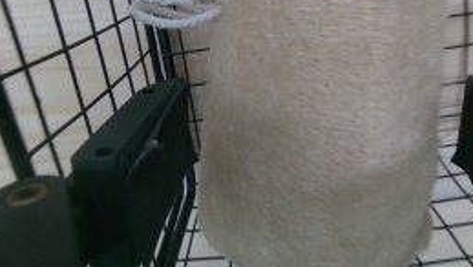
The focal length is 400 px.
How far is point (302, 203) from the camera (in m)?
0.07
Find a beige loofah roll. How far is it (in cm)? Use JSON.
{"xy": [320, 139], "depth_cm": 7.1}
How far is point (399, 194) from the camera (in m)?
0.07
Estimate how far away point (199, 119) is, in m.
0.15
